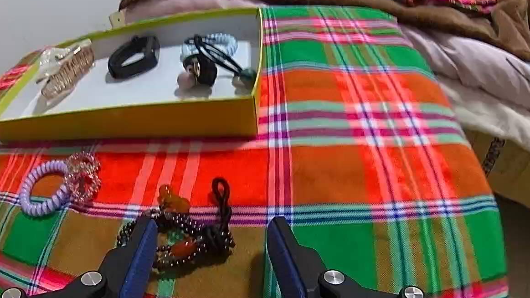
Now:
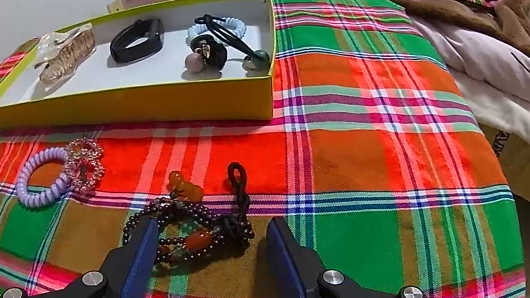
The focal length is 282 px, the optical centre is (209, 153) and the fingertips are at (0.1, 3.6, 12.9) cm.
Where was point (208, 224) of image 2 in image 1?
[193, 234]
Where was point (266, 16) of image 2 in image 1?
[257, 32]
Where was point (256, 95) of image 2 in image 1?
[242, 112]
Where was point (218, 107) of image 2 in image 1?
[207, 124]
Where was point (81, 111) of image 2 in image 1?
[80, 126]
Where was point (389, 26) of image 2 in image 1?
[379, 38]
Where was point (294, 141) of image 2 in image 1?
[276, 157]
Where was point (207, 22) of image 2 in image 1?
[196, 43]
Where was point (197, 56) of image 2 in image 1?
[188, 74]
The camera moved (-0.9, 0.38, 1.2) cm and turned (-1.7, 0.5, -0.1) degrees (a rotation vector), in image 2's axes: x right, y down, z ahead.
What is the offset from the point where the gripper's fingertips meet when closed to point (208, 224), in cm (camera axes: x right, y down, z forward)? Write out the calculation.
In image 1: (193, 234)
Lens distortion: small
Without the rotation = (193, 234) rotated by (1.7, -0.5, 0.1) degrees = (191, 225)
Parallax in x = 191 - 208 = -17 px
Pixels from centre = 191 - 209 = -18 px
Depth = (focal length * move right - pixels from centre * move ahead) / parallax = (282 * (-0.9) - (-18) * 1.2) / (-17) = (-253.8 - (-21.6)) / (-17) = -232.2 / (-17) = 13.7 cm
Right of the camera = (x - centre x) * depth / focal length = (208 - 209) * 13.7 / 282 = 0.0 cm
Down from the camera = (y - centre y) * depth / focal length = (224 - 153) * 13.7 / 282 = 3.4 cm
Offset = (right, down, depth) - fingertips = (0.0, 3.4, 13.7) - (0.1, 3.6, 12.9) = (-0.1, -0.2, 0.8) cm
Between the fingers? maybe
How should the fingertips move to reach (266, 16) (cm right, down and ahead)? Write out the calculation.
In image 1: (257, 32)
Lens distortion: too large to triangulate
Estimated depth ≈ 24.6 cm
Right of the camera ≈ 5.5 cm
Down from the camera ≈ -13.4 cm
Offset = (right, down, depth) - fingertips = (5.5, -13.4, 24.6) - (0.1, 3.6, 12.9) = (5.4, -17.0, 11.7) cm
Between the fingers? no
